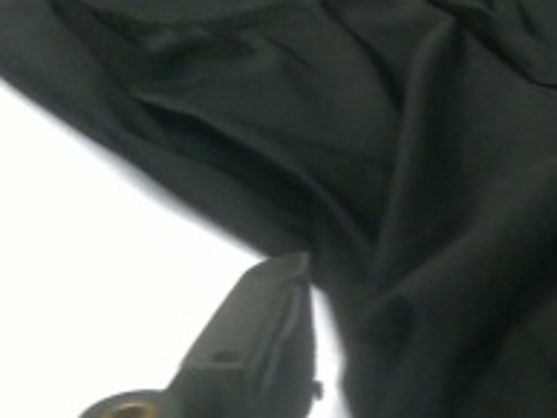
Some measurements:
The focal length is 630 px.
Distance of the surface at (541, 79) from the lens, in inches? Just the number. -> 10.2
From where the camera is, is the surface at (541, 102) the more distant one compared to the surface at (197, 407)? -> Yep.
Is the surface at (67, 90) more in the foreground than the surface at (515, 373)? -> Nope.
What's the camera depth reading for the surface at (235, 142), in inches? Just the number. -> 8.9
